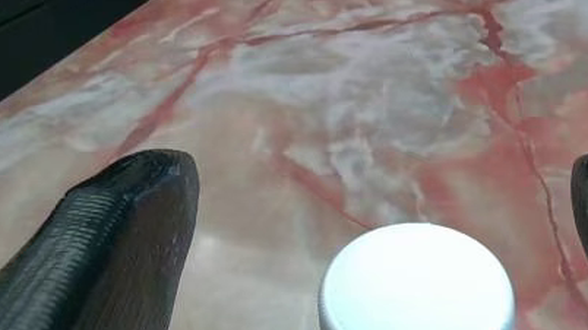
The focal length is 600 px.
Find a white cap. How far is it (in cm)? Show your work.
Position in the image: (416, 297)
Edge pixels: (321, 328), (514, 328)
Span in pixels = 514 - 321 = 193 px
Real span ≈ 2.7 cm
Depth = focal length · real span / span in pixels = 600 · 2.7 / 193 = 8.4 cm
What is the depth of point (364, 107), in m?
0.380
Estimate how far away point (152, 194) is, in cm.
8.2
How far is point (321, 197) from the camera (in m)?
0.312
